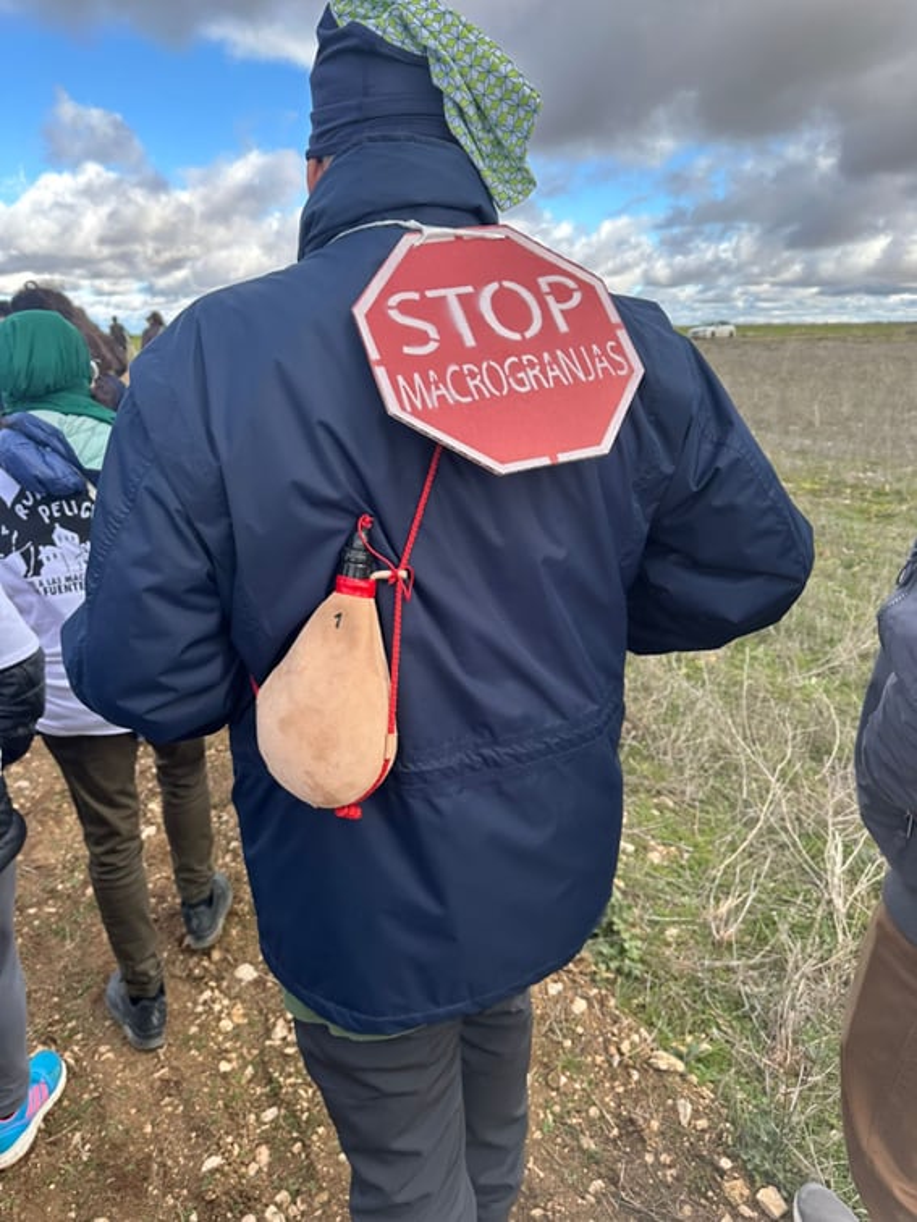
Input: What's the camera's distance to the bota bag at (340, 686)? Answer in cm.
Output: 96.3
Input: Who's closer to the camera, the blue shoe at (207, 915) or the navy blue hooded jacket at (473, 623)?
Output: navy blue hooded jacket
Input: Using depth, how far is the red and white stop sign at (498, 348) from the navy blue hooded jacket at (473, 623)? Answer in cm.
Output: 27.6
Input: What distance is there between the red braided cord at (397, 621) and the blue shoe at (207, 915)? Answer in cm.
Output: 142.7
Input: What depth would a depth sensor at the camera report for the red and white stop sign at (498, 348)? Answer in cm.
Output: 100.4
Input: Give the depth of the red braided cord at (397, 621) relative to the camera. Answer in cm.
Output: 100.0
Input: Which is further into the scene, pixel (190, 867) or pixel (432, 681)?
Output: pixel (190, 867)
